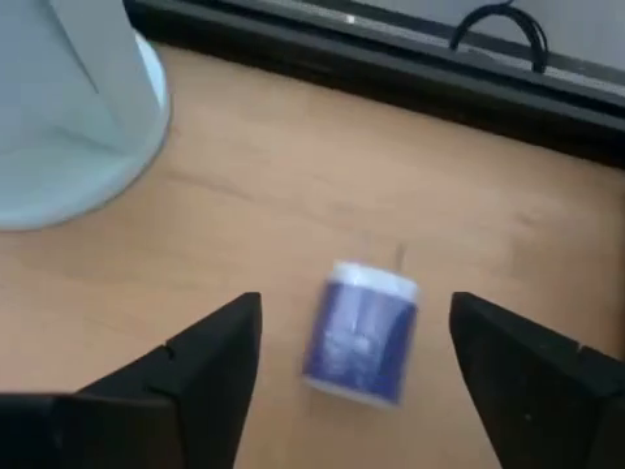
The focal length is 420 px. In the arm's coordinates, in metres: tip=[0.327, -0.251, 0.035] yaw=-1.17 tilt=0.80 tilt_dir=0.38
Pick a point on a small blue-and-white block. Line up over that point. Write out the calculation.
Small blue-and-white block: at (361, 330)
Where the gripper would land: (349, 321)
Offset right in the image ≈ 0.003 m
Offset up in the image ≈ -0.002 m
Image right, in the arm's axes = (cos(yaw), sin(yaw)) = (cos(-1.17), sin(-1.17)) = (0.390, -0.921)
Image up, in the arm's axes = (-sin(yaw), cos(yaw)) = (0.921, 0.390)
Move = offset right · image right + offset up · image up = 0.003 · (0.390, -0.921) + (-0.002) · (0.921, 0.390) = (-0.001, -0.004) m
New position = tip + move = (0.327, -0.251) + (-0.001, -0.004) = (0.326, -0.255) m
Length of the move = √((-0.001)² + (-0.004)²) = 0.004 m
Already lined up (within 0.02 m)? 0.004 < 0.02, so yes
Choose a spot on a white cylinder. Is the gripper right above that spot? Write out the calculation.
White cylinder: at (20, 104)
Where the gripper would land: (349, 321)
Offset right in the image ≈ -0.088 m
Offset up in the image ≈ 0.047 m
Image right, in the arm's axes = (cos(yaw), sin(yaw)) = (cos(-1.17), sin(-1.17)) = (0.390, -0.921)
Image up, in the arm's axes = (-sin(yaw), cos(yaw)) = (0.921, 0.390)
Move = offset right · image right + offset up · image up = -0.088 · (0.390, -0.921) + 0.047 · (0.921, 0.390) = (0.009, 0.099) m
New position = tip + move = (0.327, -0.251) + (0.009, 0.099) = (0.336, -0.152) m
Length of the move = √(0.009² + 0.099²) = 0.099 m
Lined up (within 0.02 m)? 0.099 ≥ 0.02, so no
